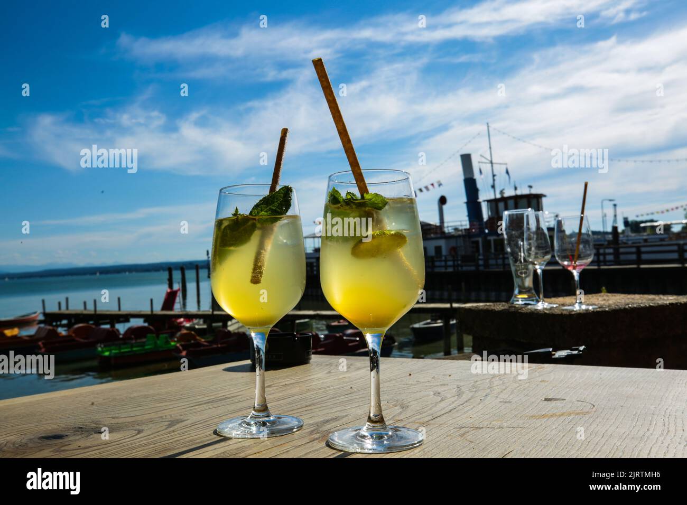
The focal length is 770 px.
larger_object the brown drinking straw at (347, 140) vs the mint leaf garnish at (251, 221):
the brown drinking straw
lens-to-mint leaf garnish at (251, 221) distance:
0.672 m
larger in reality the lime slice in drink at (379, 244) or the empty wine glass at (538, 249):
the empty wine glass
